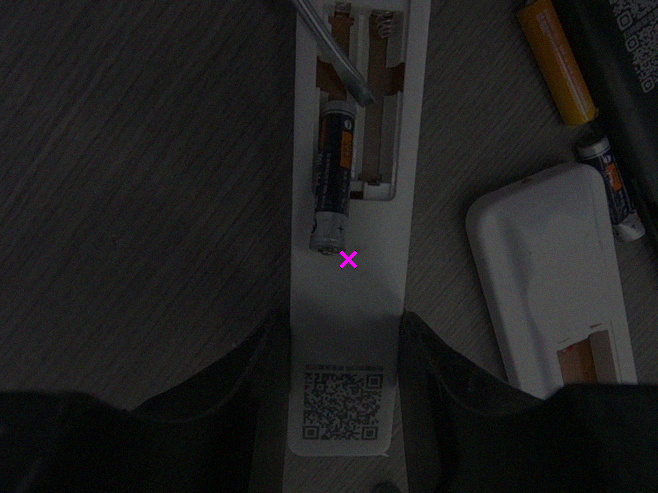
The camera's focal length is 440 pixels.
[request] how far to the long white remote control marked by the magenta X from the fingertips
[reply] 31 mm.
